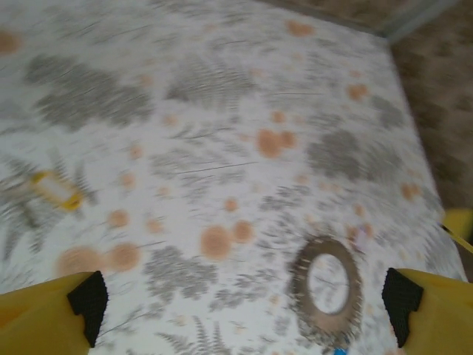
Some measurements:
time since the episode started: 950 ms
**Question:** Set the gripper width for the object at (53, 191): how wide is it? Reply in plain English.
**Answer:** The object at (53, 191) has a width of 2.6 cm.

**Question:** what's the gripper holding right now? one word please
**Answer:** nothing

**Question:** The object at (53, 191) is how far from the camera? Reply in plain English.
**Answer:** Measured from the camera, the object at (53, 191) is 27.5 cm away.

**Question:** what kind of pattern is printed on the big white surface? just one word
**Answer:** botanical

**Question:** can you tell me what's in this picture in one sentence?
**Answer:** a blurry view of a white surface with a grey and orange plant print, with a brown ring-shaped item and a small yellow item on it, and yellow and black gripper fingers at the bottom corners.

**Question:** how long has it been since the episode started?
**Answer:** 950 ms

